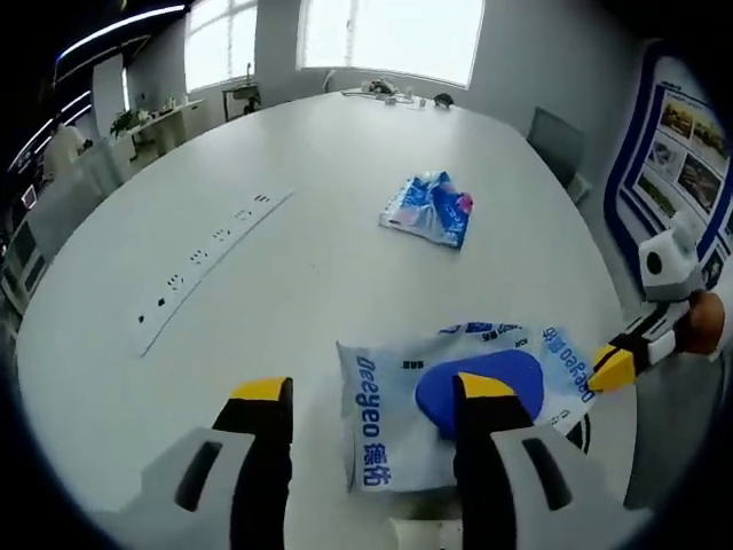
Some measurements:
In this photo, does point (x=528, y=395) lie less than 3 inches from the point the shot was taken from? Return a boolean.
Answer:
false
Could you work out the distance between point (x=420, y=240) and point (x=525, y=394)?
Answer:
7.9 inches
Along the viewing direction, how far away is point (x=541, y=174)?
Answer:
22.1 inches
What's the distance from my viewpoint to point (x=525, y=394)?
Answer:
5.5 inches
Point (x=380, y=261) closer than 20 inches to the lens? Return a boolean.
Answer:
true
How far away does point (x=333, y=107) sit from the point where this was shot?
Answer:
31.6 inches
